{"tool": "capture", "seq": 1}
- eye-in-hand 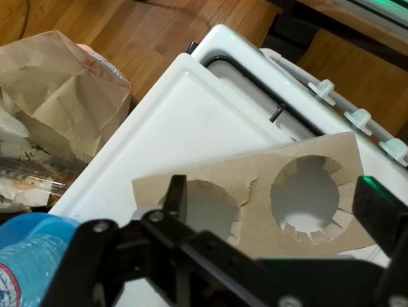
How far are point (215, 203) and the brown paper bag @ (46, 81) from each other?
0.395 meters
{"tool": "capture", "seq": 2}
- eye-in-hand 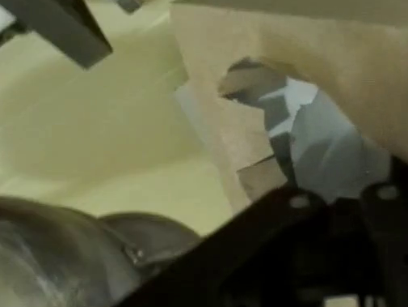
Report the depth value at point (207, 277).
0.106 meters
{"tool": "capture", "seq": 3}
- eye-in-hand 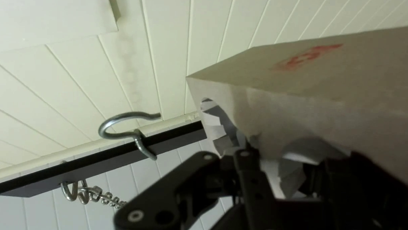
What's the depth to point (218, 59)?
0.637 meters
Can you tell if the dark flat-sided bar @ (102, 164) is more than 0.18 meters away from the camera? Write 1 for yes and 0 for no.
1
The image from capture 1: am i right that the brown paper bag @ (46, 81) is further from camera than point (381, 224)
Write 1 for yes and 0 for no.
1
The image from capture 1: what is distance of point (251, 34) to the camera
1.453 meters
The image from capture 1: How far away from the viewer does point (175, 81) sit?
0.373 meters
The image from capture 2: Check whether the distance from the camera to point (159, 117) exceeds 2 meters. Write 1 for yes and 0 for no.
0
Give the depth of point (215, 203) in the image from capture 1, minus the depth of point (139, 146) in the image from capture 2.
-0.380 meters
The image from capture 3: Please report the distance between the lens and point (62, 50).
0.431 meters
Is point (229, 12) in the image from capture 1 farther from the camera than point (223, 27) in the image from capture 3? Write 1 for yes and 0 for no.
1
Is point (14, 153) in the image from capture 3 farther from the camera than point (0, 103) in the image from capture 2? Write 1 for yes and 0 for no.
1
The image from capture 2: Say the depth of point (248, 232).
0.117 meters
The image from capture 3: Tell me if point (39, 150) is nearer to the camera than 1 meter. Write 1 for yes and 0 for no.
1
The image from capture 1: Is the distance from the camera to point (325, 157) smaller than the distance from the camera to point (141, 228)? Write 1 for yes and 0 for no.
0
